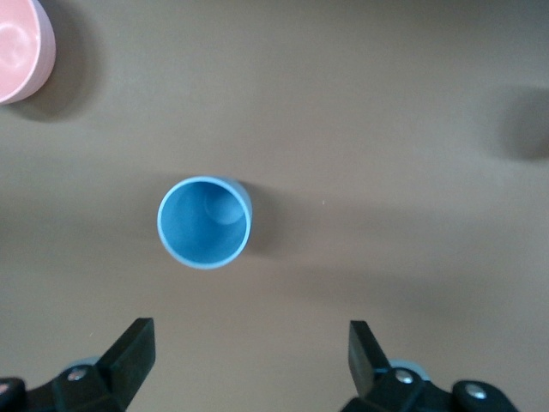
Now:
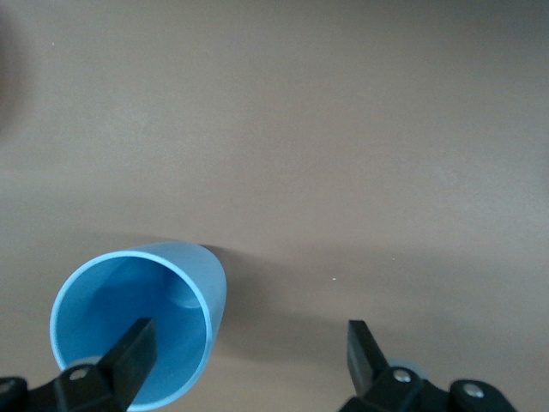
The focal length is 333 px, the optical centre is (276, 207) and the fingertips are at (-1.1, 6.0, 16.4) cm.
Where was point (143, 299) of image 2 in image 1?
[196, 218]
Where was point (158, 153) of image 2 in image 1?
[199, 115]
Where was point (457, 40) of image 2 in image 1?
[413, 28]
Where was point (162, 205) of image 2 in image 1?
[204, 153]
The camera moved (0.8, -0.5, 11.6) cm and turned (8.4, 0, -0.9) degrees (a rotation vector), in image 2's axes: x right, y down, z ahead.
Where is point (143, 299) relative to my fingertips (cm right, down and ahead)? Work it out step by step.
Match in image 1: (196, 218)
Lens distortion: small
Without the rotation = (196, 218) rotated by (-8.4, 0, 0.9) degrees = (194, 266)
Shift in x = 194 - 143 = 51 px
Pixels from centre = 194 - 276 = -82 px
Depth = (focal length × move right - pixels from centre × move ahead) / shift = (333 × 0.8 - (-82) × 11.6) / 51 = (266.4 - (-951.2)) / 51 = 1217.6 / 51 = 23.9 cm
Right of the camera = (x - centre x) × depth / focal length = (143 - 276) × 23.9 / 333 = -9.5 cm
Down from the camera = (y - centre y) × depth / focal length = (299 - 207) × 23.9 / 333 = 6.6 cm
Offset = (right, down, depth) - fingertips = (-9.5, 6.6, 23.9) - (-1.1, 6.0, 16.4) = (-8.4, 0.6, 7.5) cm
Is that point where the fingertips would close? no
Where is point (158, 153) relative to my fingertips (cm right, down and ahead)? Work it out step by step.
Match in image 1: (199, 115)
Lens distortion: small
Without the rotation = (199, 115) rotated by (-8.4, 0, 0.9) degrees = (202, 165)
Shift in x = 202 - 158 = 44 px
Pixels from centre = 202 - 276 = -74 px
Depth = (focal length × move right - pixels from centre × move ahead) / shift = (333 × 0.8 - (-74) × 11.6) / 44 = (266.4 - (-858.4)) / 44 = 1124.8 / 44 = 25.6 cm
Right of the camera = (x - centre x) × depth / focal length = (158 - 276) × 25.6 / 333 = -9.1 cm
Down from the camera = (y - centre y) × depth / focal length = (153 - 207) × 25.6 / 333 = -4.2 cm
Offset = (right, down, depth) - fingertips = (-9.1, -4.2, 25.6) - (-1.1, 6.0, 16.4) = (-8.0, -10.2, 9.2) cm
Is that point where the fingertips would close? no
